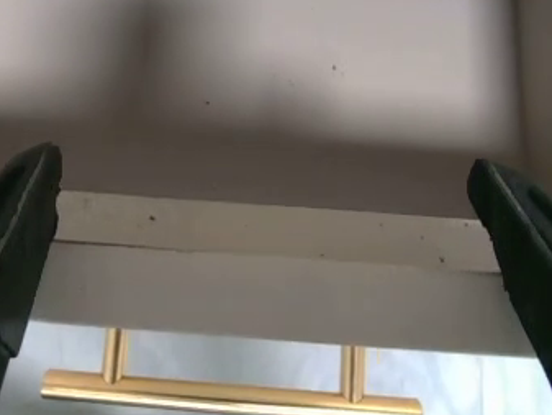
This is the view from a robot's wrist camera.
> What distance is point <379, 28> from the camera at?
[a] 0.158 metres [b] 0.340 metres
[b] 0.340 metres
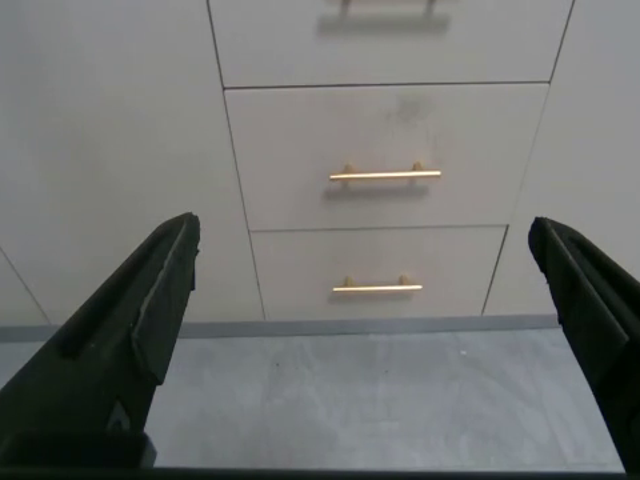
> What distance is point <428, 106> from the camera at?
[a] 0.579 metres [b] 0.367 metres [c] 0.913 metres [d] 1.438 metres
[a] 0.579 metres
